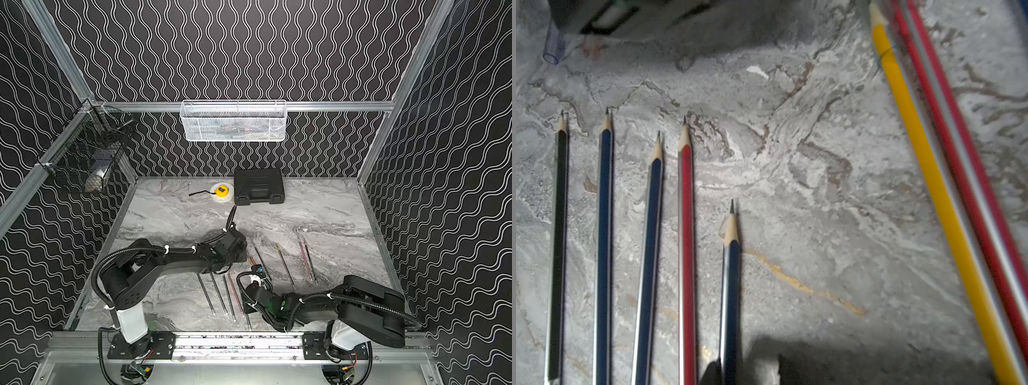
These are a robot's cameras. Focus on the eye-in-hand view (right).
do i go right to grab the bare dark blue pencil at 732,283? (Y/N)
N
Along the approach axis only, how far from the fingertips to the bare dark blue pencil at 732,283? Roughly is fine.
Around 3 cm
